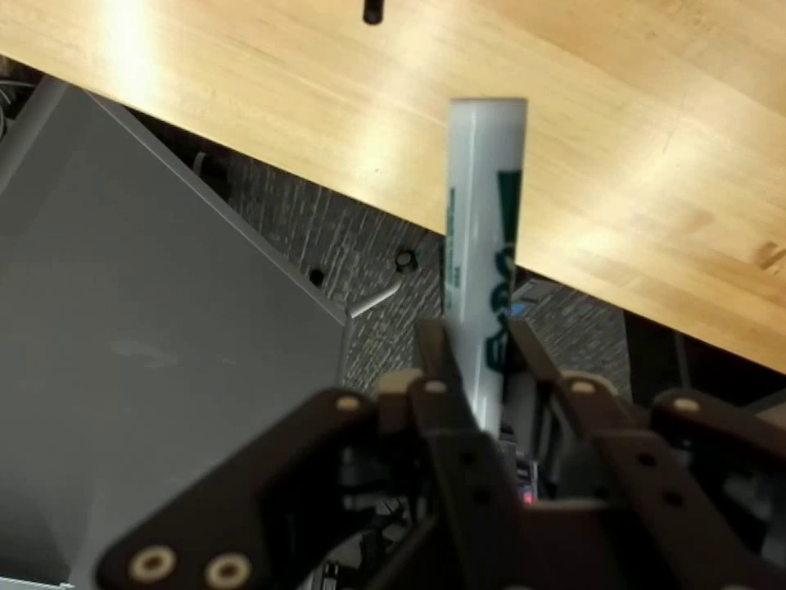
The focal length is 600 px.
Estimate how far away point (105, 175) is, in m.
1.21
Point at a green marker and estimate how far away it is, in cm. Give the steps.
Pixel: (484, 197)
Endpoints: (445, 263), (514, 268)
Size in the image = √((514 − 445)² + (268 − 263)²) = 69 px
Real size ≈ 1.7 cm
Depth = focal length × real size / size in the image = 600 × 1.7 / 69 = 14.8 cm
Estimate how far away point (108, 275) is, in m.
1.17
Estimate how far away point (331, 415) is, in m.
0.11
